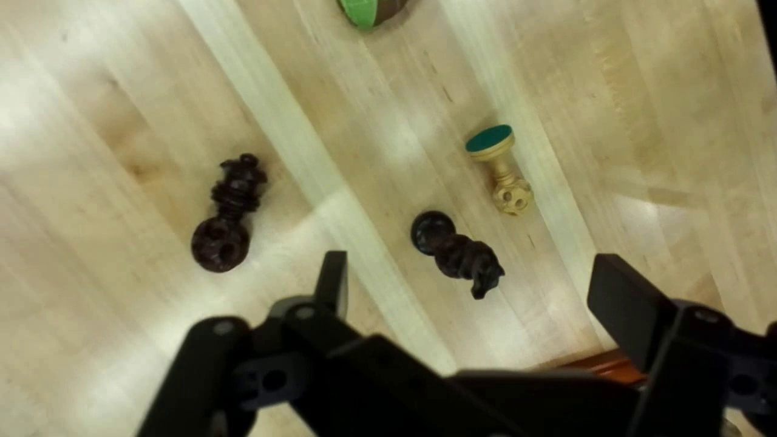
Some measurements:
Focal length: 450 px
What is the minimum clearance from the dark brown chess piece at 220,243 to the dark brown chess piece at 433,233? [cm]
9.5
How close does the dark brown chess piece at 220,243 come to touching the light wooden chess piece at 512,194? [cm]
12.0
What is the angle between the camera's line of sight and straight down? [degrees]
17
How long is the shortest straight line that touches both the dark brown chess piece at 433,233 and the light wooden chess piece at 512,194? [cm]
2.9
